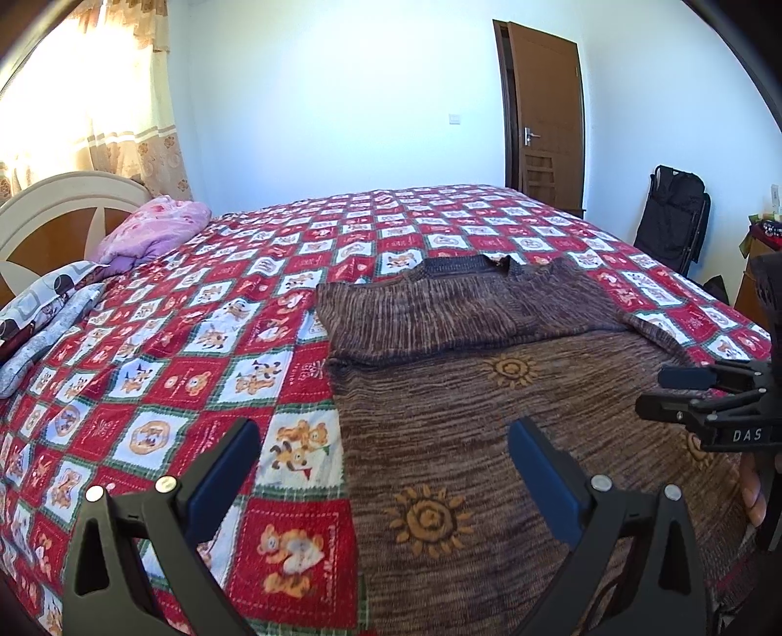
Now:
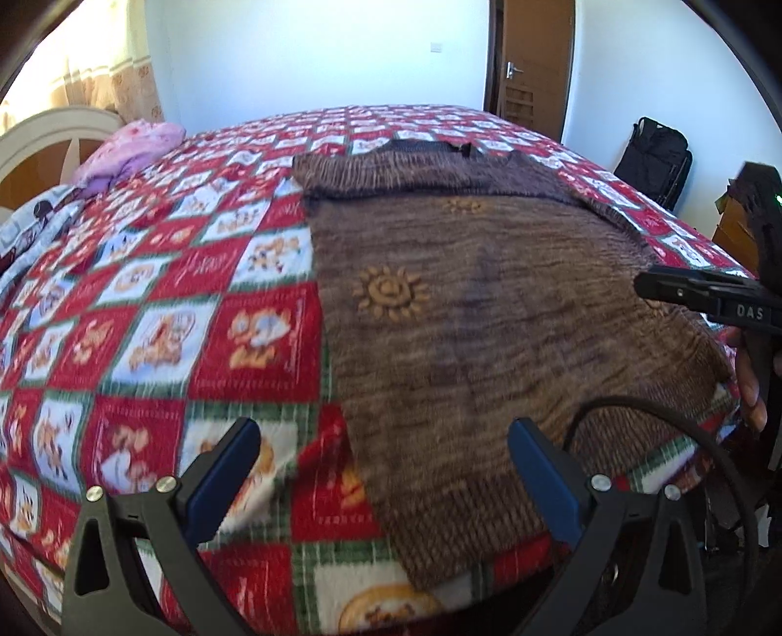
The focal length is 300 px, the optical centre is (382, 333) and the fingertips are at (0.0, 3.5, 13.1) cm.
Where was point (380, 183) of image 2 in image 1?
[417, 342]
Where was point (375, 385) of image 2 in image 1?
[412, 626]
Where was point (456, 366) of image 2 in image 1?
[493, 599]
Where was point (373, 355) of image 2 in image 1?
[410, 596]
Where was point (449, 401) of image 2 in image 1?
[482, 633]
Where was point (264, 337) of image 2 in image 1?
[297, 562]
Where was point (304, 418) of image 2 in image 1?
out of view
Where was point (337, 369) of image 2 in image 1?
[374, 607]
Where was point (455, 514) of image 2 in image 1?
out of view
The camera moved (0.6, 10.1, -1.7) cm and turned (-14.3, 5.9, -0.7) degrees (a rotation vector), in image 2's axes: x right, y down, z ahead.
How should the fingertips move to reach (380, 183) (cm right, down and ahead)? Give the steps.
In image 1: (417, 342)
Lens distortion: too large to triangulate
Estimated depth: about 29.9 cm
Right of the camera: about -0.1 cm
Down from the camera: about -16.5 cm
Offset = (right, down, depth) - fingertips = (-0.1, -16.5, 29.9) - (0.0, 3.5, 13.1) = (-0.1, -20.0, 16.8) cm
Between the fingers? no
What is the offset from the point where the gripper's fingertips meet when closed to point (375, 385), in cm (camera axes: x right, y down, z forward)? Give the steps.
In image 1: (412, 626)
Lens distortion: too large to triangulate
Estimated depth: about 15.7 cm
Right of the camera = (x - centre x) * depth / focal length = (375 - 382) * 15.7 / 300 = -0.4 cm
Down from the camera = (y - centre y) * depth / focal length = (385 - 333) * 15.7 / 300 = 2.7 cm
Offset = (right, down, depth) - fingertips = (-0.4, 2.7, 15.7) - (0.0, 3.5, 13.1) = (-0.4, -0.8, 2.6) cm
Between the fingers? no
